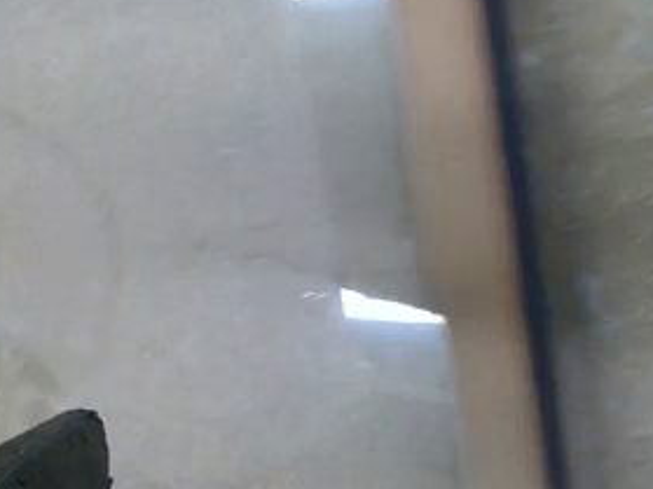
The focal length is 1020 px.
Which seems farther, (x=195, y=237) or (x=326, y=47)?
(x=195, y=237)

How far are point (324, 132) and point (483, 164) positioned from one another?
32mm

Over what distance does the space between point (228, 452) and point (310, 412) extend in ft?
0.073

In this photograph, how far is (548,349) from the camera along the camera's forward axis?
0.181 metres

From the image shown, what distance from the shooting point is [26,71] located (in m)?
0.204

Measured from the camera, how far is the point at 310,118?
185 millimetres

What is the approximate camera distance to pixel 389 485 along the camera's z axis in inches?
7.97

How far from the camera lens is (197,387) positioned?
0.694 ft

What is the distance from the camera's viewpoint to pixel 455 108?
0.540 feet

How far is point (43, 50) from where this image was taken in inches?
7.90

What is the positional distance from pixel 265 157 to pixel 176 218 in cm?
2.3

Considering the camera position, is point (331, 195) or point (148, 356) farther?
point (148, 356)

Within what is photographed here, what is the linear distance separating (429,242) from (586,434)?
4.6 cm

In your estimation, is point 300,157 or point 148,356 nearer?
point 300,157

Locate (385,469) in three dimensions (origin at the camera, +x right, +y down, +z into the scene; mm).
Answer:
(12, 45, 202)

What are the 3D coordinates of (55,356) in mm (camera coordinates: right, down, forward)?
(-57, 24, 223)

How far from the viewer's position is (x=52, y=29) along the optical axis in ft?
0.651

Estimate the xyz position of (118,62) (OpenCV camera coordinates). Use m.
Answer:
(-0.039, -0.034, 0.195)

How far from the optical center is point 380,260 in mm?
188

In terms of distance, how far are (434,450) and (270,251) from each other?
50 mm

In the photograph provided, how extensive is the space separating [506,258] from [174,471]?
3.61 inches
